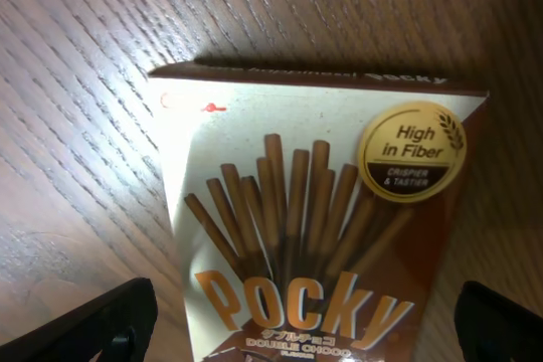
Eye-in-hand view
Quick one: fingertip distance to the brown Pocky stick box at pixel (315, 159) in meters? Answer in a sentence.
I'd put it at 0.043 m.

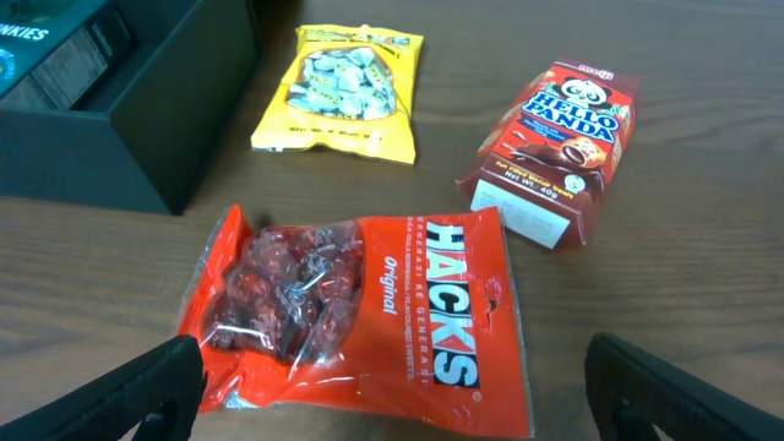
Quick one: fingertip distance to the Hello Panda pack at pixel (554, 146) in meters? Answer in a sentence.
I'd put it at 0.188 m.

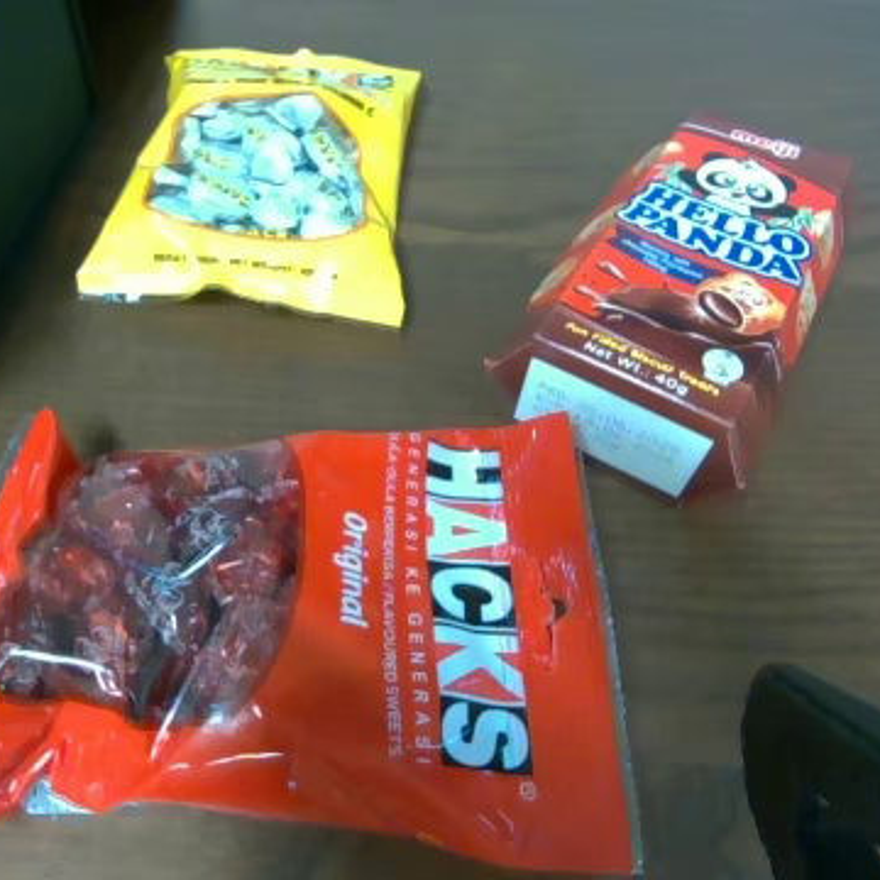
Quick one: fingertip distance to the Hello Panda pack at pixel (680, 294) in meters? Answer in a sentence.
I'd put it at 0.186 m.

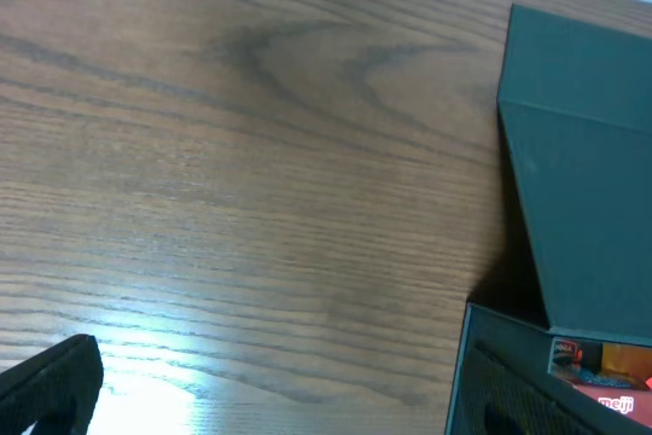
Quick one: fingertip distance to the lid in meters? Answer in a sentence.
I'd put it at 0.367 m.

